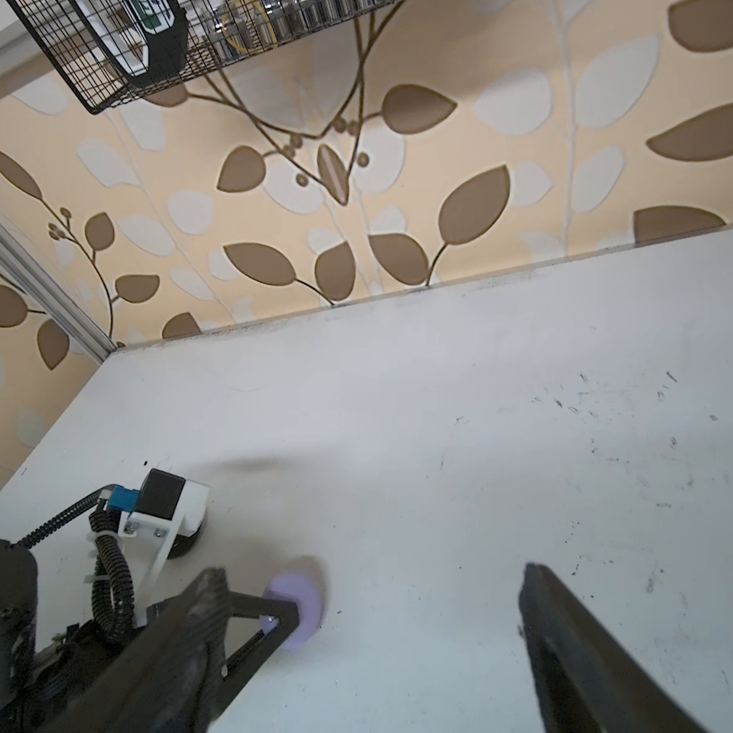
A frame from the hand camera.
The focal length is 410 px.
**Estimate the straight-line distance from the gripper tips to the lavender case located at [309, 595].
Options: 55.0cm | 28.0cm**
28.0cm

